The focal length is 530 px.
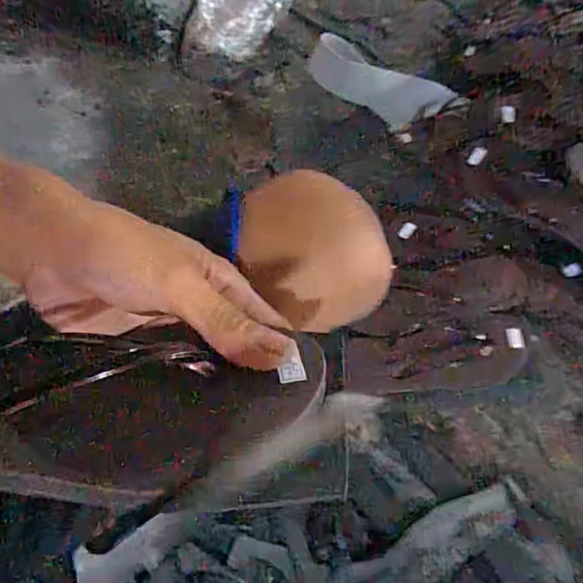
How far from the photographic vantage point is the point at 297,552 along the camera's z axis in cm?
58.2

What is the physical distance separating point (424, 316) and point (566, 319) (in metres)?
0.175

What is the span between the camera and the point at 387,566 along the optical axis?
1.920 feet

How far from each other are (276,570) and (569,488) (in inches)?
13.65

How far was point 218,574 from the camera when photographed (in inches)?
21.88

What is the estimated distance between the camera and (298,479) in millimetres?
615

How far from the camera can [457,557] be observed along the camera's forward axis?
0.598 m

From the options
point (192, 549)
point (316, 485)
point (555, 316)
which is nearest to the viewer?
point (192, 549)

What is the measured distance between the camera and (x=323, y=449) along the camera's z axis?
2.079ft

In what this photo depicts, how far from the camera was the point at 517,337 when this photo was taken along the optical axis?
690 mm

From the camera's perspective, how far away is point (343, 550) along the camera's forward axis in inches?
23.17

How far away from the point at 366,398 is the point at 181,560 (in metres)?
0.285

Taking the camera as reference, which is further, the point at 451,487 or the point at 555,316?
the point at 555,316

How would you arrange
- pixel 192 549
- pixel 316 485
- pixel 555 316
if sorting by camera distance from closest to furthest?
pixel 192 549
pixel 316 485
pixel 555 316

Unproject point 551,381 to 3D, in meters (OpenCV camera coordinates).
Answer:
(0.307, 0.111, 0.694)

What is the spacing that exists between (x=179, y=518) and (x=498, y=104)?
2.134ft

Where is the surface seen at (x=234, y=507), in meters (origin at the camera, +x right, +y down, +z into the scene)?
(-0.066, 0.245, 0.589)

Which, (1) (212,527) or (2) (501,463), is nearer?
(1) (212,527)

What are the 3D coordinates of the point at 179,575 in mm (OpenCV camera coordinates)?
(-120, 302, 541)

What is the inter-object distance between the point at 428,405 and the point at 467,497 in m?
0.108

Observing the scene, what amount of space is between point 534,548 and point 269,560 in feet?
0.935

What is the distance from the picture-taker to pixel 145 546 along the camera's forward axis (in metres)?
0.537

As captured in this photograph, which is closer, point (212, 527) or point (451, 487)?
point (212, 527)
